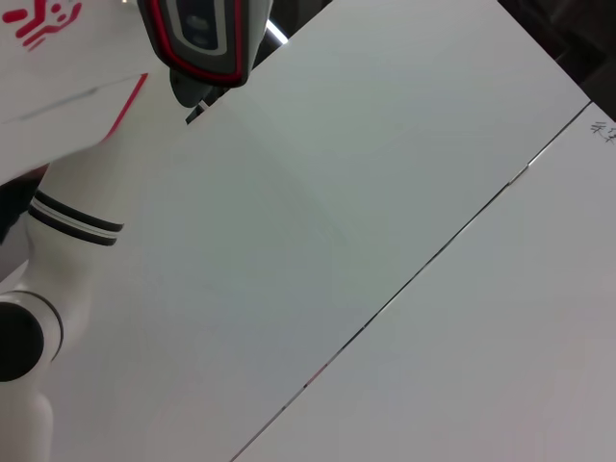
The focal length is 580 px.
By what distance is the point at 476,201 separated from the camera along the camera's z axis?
2.877 ft

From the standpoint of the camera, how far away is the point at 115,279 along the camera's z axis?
82.5 cm

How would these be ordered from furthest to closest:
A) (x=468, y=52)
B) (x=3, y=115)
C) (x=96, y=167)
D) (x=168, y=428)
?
(x=468, y=52) > (x=168, y=428) > (x=96, y=167) > (x=3, y=115)

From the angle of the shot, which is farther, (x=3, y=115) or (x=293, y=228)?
(x=293, y=228)

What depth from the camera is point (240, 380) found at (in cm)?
80.4

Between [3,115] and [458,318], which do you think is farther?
[458,318]

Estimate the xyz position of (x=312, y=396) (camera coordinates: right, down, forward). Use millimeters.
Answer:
(-3, 225, 802)

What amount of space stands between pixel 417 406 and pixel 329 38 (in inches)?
22.67

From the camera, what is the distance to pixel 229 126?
881mm

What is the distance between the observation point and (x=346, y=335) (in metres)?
0.82

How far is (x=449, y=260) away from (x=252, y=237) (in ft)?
0.95

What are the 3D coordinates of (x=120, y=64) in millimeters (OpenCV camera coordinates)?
(-104, -91, 316)

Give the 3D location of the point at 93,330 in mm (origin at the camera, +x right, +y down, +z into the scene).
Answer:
(-306, 136, 815)

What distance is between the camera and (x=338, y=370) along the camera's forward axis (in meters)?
0.81

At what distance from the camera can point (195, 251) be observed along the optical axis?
2.740 feet

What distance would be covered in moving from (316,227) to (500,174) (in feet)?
0.96

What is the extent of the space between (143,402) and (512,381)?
50.8cm

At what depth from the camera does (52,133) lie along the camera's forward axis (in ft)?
1.05

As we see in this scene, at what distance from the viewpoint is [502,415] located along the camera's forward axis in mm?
807

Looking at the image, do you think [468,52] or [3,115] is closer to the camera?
[3,115]

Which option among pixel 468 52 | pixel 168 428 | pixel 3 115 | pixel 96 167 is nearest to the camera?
pixel 3 115

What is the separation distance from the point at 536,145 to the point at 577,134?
0.215 feet

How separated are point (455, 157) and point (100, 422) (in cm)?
63.5
